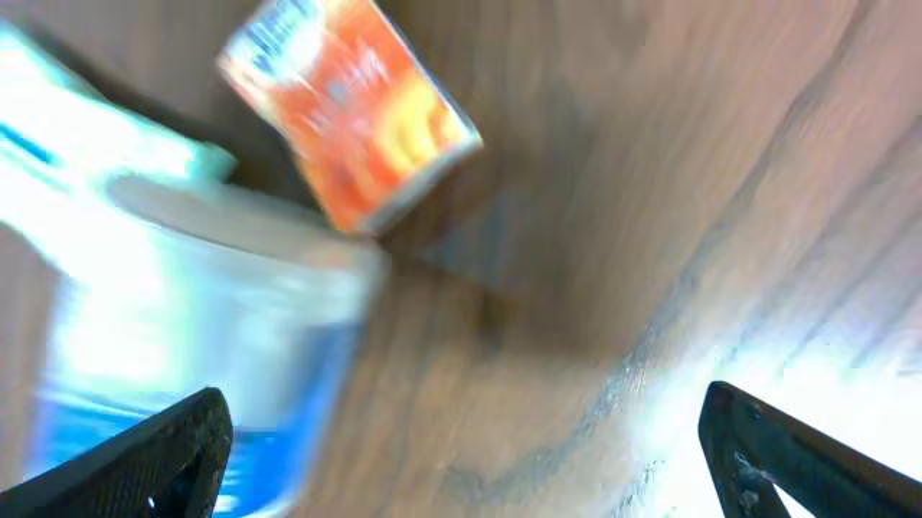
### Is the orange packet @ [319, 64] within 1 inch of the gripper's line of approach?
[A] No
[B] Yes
[A] No

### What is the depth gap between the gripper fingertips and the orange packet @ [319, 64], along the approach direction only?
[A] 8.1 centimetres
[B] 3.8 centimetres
[A] 8.1 centimetres

